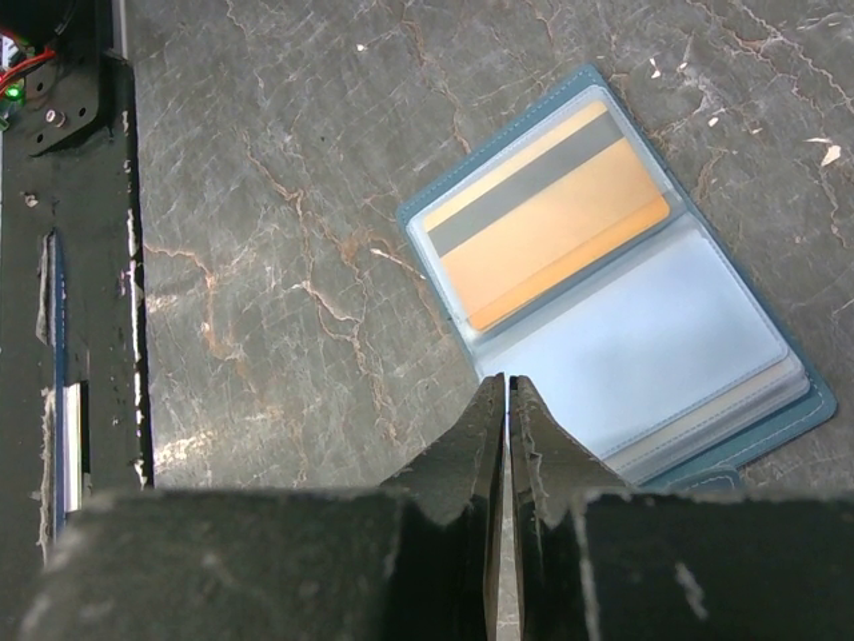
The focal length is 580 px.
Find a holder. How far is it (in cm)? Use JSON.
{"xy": [698, 334], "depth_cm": 18.6}
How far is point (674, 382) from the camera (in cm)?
18.6
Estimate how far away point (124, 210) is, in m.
0.33
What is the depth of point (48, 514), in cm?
30.5
